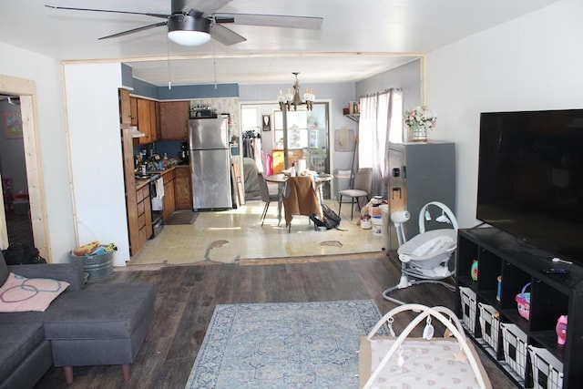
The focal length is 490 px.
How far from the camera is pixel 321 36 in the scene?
14.0 ft

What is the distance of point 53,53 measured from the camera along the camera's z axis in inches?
185

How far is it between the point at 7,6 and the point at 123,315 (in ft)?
6.49

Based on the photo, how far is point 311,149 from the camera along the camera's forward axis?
9.91m

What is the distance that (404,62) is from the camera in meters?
6.32

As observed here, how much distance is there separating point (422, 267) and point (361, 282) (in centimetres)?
73

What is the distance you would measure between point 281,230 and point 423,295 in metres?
3.06

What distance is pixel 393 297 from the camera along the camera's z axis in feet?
14.3

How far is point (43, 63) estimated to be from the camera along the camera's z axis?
189 inches

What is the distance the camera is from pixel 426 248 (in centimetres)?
416

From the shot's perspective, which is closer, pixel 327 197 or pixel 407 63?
pixel 407 63

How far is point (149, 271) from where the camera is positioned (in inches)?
210

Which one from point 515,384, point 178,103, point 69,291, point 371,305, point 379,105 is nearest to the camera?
point 515,384

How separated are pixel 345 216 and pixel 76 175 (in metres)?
4.27

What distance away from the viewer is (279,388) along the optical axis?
115 inches

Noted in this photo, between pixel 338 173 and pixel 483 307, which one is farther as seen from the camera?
pixel 338 173

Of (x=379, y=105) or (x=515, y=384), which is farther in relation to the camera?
(x=379, y=105)

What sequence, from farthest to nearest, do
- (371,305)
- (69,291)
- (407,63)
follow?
(407,63) → (371,305) → (69,291)

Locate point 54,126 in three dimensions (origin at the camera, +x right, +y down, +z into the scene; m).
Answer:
(-2.46, -0.71, 5.04)

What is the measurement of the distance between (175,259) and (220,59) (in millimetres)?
2428

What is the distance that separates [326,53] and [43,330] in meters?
3.76

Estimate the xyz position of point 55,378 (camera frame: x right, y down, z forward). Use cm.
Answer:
(-153, 119, 315)

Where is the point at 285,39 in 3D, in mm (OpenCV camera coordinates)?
(-53, -1391, 4371)
